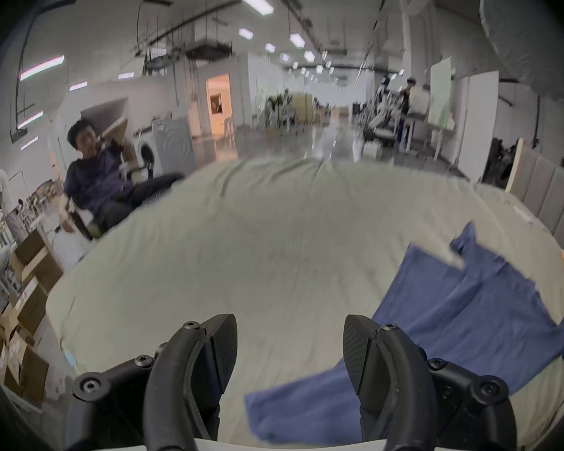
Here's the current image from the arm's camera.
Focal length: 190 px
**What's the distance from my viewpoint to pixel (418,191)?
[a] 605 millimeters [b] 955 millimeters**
a

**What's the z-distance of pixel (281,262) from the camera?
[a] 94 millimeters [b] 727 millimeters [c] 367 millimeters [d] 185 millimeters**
c

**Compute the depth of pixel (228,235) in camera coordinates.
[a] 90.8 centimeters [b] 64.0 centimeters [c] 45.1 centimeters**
c

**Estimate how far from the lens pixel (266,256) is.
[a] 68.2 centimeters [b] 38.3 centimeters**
b

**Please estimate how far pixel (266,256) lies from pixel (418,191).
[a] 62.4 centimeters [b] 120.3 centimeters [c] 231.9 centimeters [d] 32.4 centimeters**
a

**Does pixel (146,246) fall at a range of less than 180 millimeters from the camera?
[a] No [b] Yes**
a

